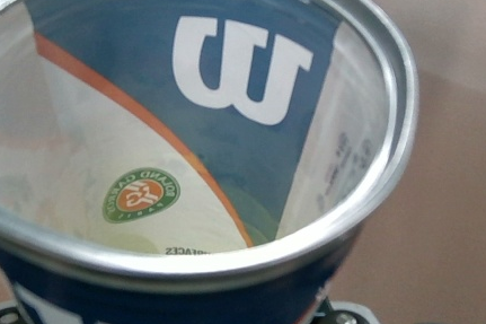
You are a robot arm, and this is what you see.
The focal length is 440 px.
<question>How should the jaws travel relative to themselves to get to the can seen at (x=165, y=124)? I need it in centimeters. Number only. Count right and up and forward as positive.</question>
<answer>(-0.5, +6.4, -2.1)</answer>
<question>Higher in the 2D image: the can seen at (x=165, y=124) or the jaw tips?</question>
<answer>the can seen at (x=165, y=124)</answer>
